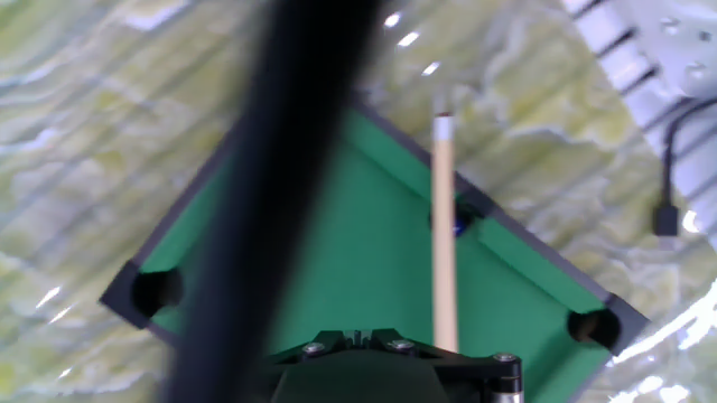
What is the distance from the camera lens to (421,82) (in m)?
0.433

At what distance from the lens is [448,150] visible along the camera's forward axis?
1.190 ft

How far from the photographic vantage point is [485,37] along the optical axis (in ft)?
1.411

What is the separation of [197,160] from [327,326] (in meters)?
0.179

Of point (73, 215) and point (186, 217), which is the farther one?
point (73, 215)

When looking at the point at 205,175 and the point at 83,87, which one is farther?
the point at 83,87

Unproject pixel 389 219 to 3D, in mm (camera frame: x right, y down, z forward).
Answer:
(21, 9, 398)

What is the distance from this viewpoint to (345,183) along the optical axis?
39.1cm

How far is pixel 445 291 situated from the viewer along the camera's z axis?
376 mm

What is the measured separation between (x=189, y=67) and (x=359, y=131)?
162 millimetres

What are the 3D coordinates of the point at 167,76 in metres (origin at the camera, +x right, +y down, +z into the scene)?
(-0.162, -0.109, 0.421)

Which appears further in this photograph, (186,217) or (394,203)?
(394,203)

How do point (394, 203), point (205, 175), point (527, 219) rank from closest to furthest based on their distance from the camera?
point (205, 175) → point (394, 203) → point (527, 219)

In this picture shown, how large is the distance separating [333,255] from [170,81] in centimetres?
19.9

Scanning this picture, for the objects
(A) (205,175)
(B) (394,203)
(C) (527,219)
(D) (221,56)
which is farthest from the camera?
(C) (527,219)

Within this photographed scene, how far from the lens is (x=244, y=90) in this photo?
16.79 inches

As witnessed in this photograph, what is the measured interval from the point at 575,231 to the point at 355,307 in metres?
0.216

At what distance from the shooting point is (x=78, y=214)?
1.428 feet

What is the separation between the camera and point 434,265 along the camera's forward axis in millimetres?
380

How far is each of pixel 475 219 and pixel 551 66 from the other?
155 mm

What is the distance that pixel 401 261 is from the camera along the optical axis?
405 millimetres

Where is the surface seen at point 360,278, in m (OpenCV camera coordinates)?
(-0.002, 0.056, 0.405)

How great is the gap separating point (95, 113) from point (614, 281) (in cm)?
48.4
